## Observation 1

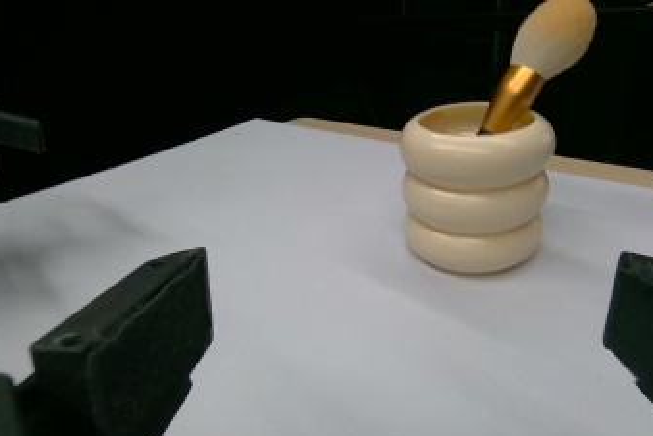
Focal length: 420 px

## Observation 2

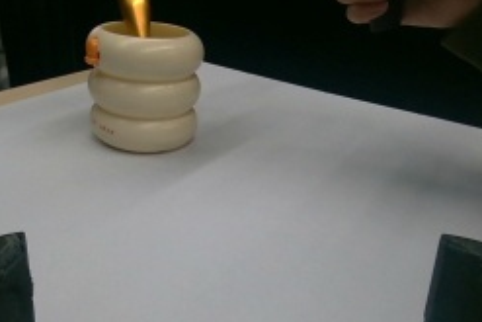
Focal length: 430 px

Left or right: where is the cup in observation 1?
Right.

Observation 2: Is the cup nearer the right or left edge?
Left.

